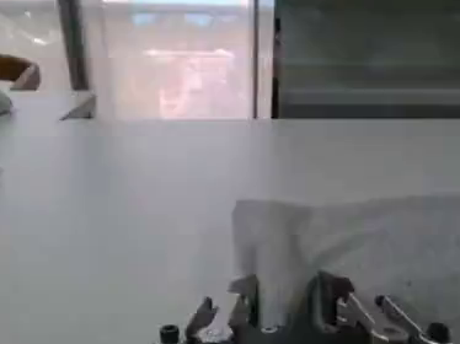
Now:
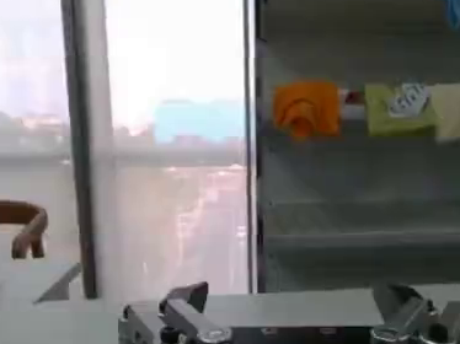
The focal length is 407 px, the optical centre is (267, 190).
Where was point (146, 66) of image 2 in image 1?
out of view
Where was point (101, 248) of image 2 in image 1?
[97, 112]
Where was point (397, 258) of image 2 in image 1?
hidden
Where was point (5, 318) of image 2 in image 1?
[32, 130]
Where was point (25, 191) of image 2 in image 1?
[9, 46]
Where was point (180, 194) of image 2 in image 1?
[179, 56]
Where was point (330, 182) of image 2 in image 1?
[341, 45]
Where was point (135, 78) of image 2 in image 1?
out of view
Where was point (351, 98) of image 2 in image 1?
out of view
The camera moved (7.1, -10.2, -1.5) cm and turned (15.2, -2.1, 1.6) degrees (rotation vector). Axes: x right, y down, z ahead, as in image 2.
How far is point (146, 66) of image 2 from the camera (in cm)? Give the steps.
Match in image 1: out of view, so can't triangulate
Estimated depth ~ 164.9 cm
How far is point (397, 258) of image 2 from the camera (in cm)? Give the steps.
Match in image 1: hidden, so can't triangulate
Estimated depth ~ 155.0 cm
